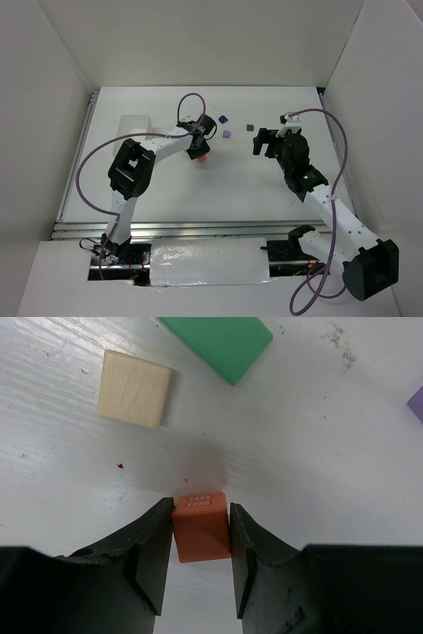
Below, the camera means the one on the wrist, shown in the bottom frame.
The orange block @ (200, 531) lies roughly 18 mm from the fingertips.
